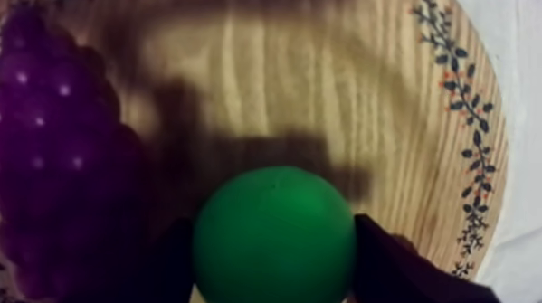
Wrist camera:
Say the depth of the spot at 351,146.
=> Its depth is about 16.8 centimeters.
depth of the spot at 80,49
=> Close to 11.3 centimeters.
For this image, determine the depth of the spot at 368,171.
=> Its depth is about 17.4 centimeters.
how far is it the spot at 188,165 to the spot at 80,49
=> Close to 7.1 centimeters.
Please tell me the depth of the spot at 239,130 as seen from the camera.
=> The camera is 15.7 centimeters from the spot at 239,130.
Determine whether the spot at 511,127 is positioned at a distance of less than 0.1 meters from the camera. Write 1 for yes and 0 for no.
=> 0
